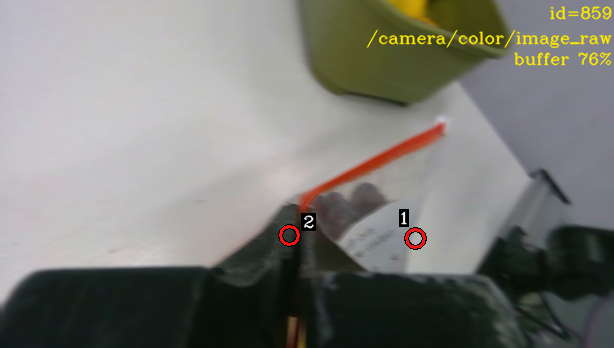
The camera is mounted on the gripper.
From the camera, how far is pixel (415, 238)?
I'd estimate 45.5 cm.

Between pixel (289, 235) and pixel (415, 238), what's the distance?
Roughly 38.8 cm.

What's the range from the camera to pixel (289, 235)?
Its depth is about 10.8 cm.

